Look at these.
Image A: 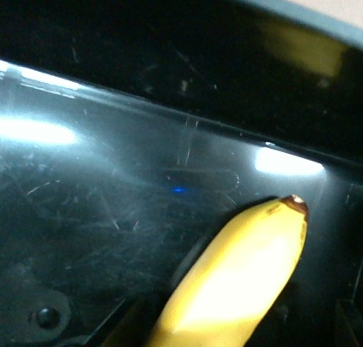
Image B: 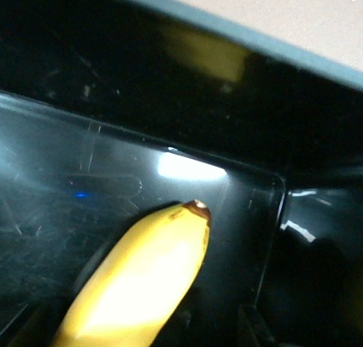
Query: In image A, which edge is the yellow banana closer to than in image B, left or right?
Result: Right
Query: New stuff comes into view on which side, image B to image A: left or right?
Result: Left
